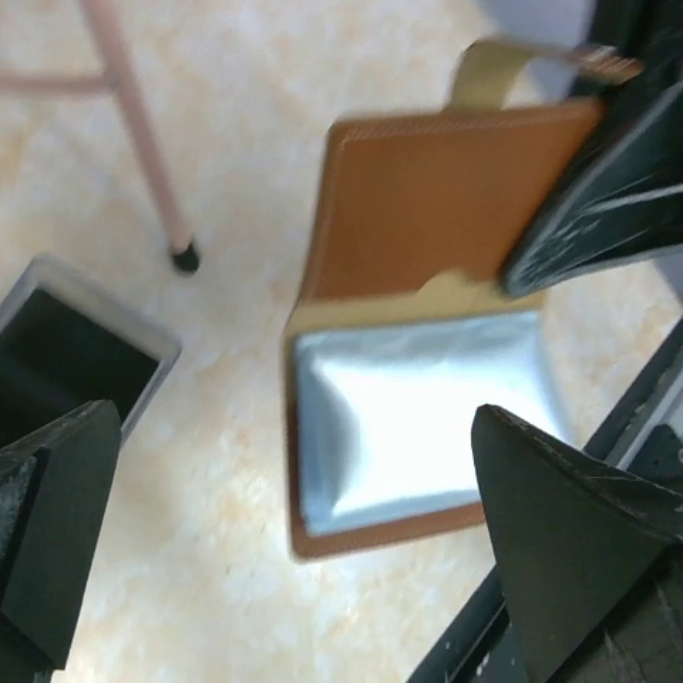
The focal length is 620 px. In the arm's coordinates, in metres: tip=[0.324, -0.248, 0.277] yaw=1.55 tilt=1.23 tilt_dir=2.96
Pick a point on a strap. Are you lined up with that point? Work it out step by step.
Strap: pixel (495, 57)
Going straight down, the gripper lands at: (114, 496)
Gap right in the picture: about 0.042 m
Gap up in the picture: about 0.095 m
Picture right, in the arm's axes = (cos(yaw), sin(yaw)) = (cos(1.55), sin(1.55)) = (0.021, 1.000)
Picture up, in the arm's axes = (-sin(yaw), cos(yaw)) = (-1.000, 0.021)
Move = gap right * picture right + gap up * picture up = 0.042 * (0.021, 1.000) + 0.095 * (-1.000, 0.021) = (-0.094, 0.044) m
New position = tip + move = (0.324, -0.248) + (-0.094, 0.044) = (0.230, -0.204) m
Length of the move = sqrt((-0.094)^2 + 0.044^2) = 0.104 m
Lined up (within 0.02 m)? 0.104 >= 0.02, so no
